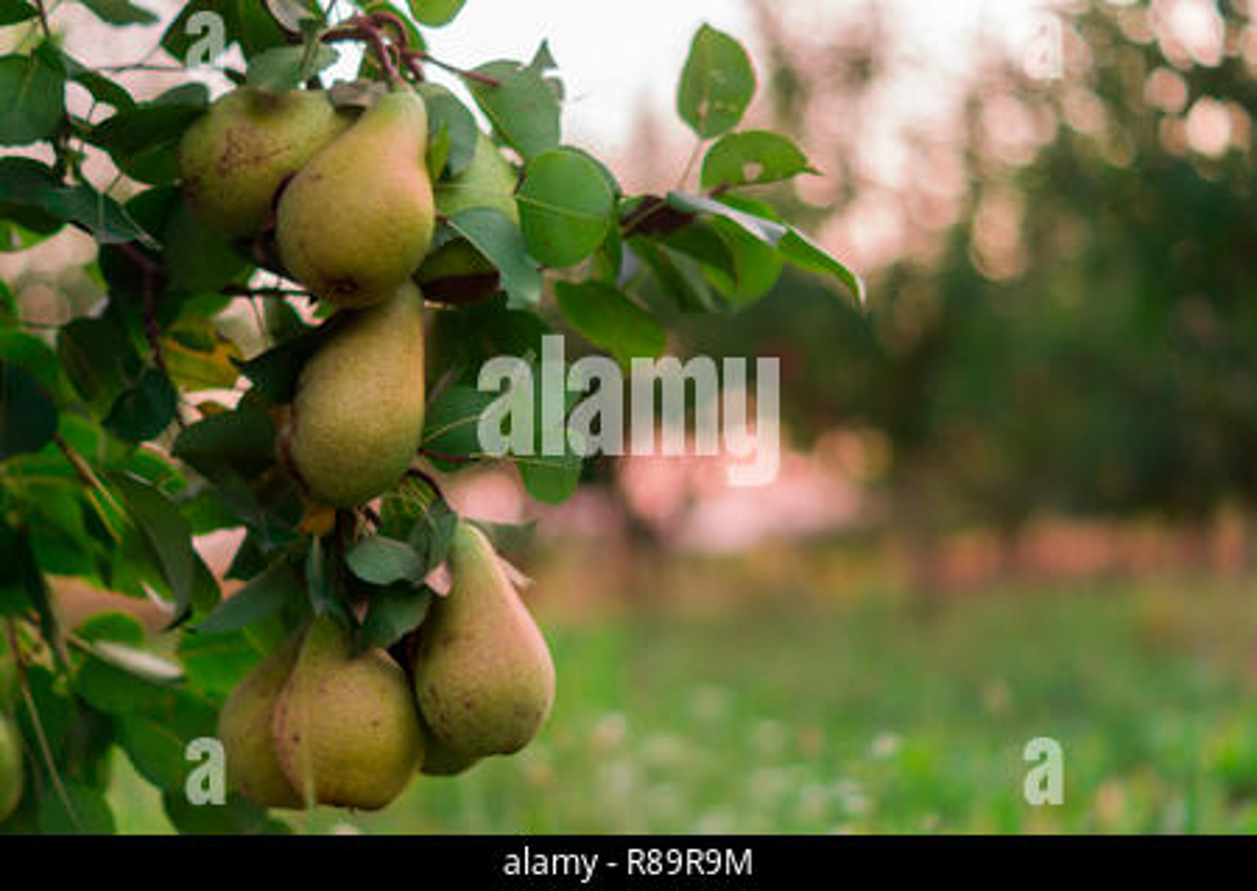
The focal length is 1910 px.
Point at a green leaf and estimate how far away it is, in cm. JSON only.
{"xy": [168, 543], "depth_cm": 80.3}
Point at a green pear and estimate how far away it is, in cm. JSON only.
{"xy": [481, 657], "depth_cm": 73.0}
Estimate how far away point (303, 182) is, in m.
0.72
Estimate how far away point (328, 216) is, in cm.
70.5
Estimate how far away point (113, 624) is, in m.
0.97
